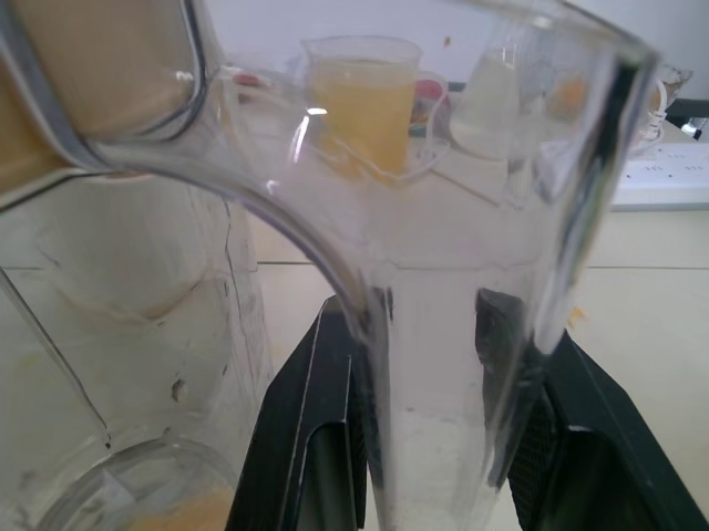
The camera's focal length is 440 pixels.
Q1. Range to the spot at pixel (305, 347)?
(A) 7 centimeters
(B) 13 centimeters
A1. A

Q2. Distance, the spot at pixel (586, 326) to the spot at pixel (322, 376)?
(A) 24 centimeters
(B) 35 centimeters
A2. A

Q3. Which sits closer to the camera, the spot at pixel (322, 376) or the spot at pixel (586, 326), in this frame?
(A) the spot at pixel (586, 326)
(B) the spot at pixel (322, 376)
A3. B

